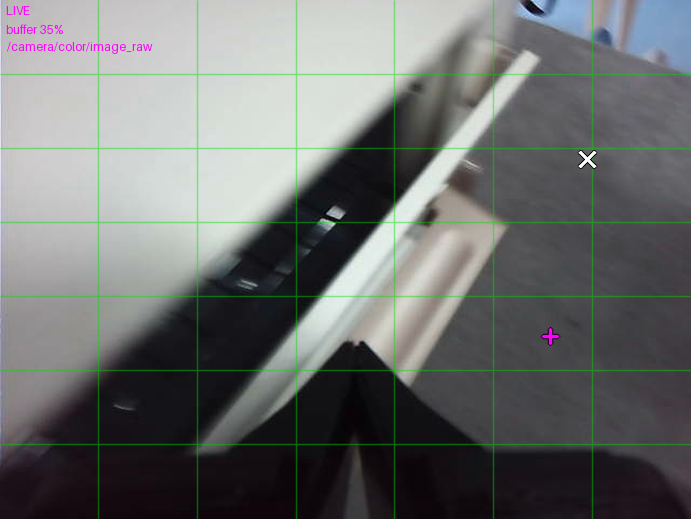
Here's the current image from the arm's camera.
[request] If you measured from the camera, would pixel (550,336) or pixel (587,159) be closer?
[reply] pixel (550,336)
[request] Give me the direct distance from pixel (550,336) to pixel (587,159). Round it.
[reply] approx. 0.19 m
